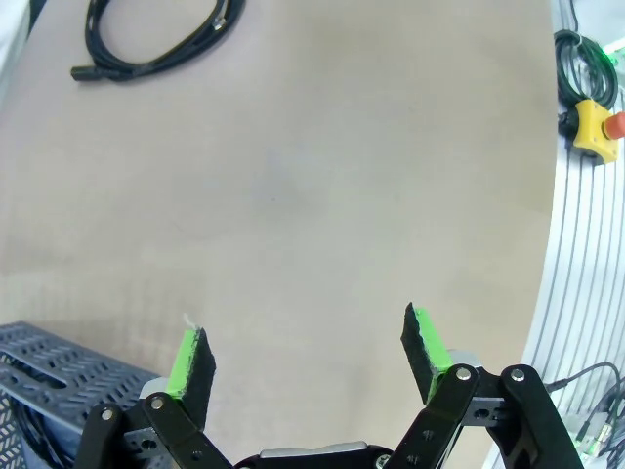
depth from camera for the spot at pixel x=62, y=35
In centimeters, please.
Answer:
27.1 centimeters
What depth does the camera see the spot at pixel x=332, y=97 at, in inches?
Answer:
11.0 inches
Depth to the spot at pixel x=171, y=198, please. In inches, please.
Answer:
10.8 inches
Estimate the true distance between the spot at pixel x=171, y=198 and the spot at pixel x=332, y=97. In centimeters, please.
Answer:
15.8 centimeters
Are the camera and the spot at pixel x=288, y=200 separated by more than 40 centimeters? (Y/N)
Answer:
N
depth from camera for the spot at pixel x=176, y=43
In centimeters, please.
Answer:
27.5 centimeters
